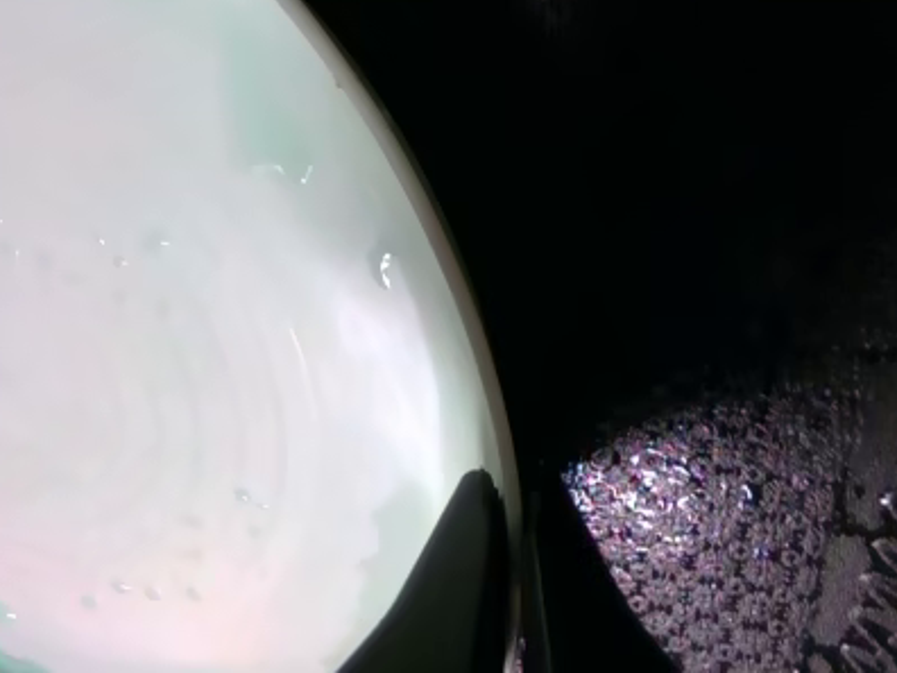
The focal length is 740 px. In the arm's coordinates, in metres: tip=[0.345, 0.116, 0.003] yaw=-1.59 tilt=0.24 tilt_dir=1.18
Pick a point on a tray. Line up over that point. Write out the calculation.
Tray: at (868, 309)
Spot straight below the gripper: (512, 488)
Gap right in the image: about 0.040 m
Gap up in the image: about 0.033 m
Image right, in the arm's axes = (cos(yaw), sin(yaw)) = (cos(-1.59), sin(-1.59)) = (-0.019, -1.000)
Image up, in the arm's axes = (-sin(yaw), cos(yaw)) = (1.000, -0.019)
Move = gap right * image right + gap up * image up = 0.040 * (-0.019, -1.000) + 0.033 * (1.000, -0.019) = (0.032, -0.041) m
Goal = tip + move = (0.345, 0.116) + (0.032, -0.041) = (0.377, 0.075) m
Length of the move = sqrt(0.032^2 + (-0.041)^2) = 0.052 m
Lined up already (within 0.02 m)? 0.052 >= 0.02, so no
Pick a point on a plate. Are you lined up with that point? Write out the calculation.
Plate: at (75, 266)
Spot straight below the gripper: (512, 488)
Gap right in the image: about -0.069 m
Gap up in the image: about 0.027 m
Image right, in the arm's axes = (cos(yaw), sin(yaw)) = (cos(-1.59), sin(-1.59)) = (-0.019, -1.000)
Image up, in the arm's axes = (-sin(yaw), cos(yaw)) = (1.000, -0.019)
Move = gap right * image right + gap up * image up = -0.069 * (-0.019, -1.000) + 0.027 * (1.000, -0.019) = (0.028, 0.068) m
Goal = tip + move = (0.345, 0.116) + (0.028, 0.068) = (0.373, 0.184) m
Length of the move = sqrt(0.028^2 + 0.068^2) = 0.074 m
Lined up (within 0.02 m)? 0.074 >= 0.02, so no
